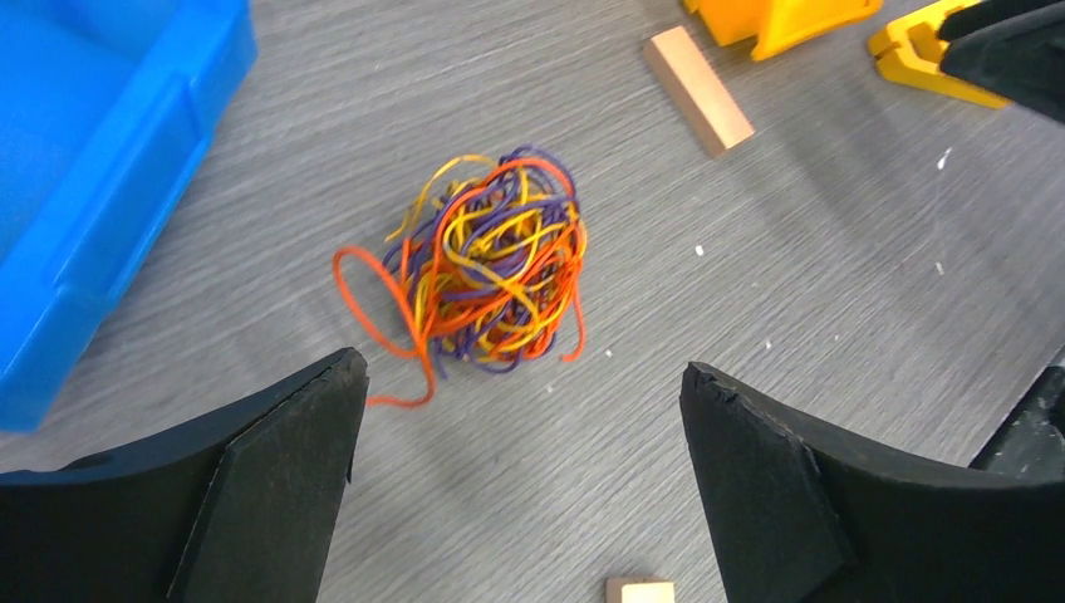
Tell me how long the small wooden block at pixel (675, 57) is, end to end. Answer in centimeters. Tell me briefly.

Maybe 7.6 cm.

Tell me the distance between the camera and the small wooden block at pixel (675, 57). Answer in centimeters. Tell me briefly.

Depth: 30.1 cm.

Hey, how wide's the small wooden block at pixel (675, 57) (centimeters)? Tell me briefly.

Around 2.9 cm, I'd say.

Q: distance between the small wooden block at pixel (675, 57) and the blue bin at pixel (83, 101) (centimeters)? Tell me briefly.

Somewhere around 27.6 cm.

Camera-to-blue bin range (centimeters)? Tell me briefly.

Maybe 20.6 cm.

